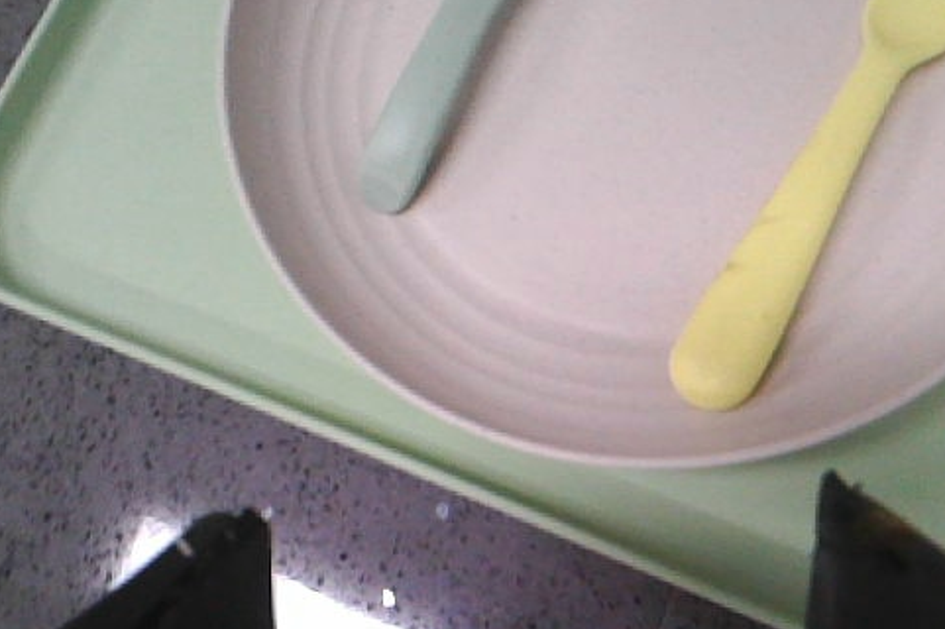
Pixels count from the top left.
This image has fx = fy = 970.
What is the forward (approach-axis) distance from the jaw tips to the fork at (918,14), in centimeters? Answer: Roughly 17.8 centimeters.
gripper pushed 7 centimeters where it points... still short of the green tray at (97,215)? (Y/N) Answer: Y
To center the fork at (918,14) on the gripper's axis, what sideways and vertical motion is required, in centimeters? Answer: To line the gripper up with the fork at (918,14) in its own frame, it should move 10.4 centimeters to the right and 5.3 centimeters up.
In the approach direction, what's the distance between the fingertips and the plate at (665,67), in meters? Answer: Still 0.183 meters.
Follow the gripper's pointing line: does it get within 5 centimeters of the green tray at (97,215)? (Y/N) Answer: N
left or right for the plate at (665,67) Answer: My answer: right.
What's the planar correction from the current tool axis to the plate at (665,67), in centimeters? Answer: Go 3.8 centimeters to the right and 3.9 centimeters up.
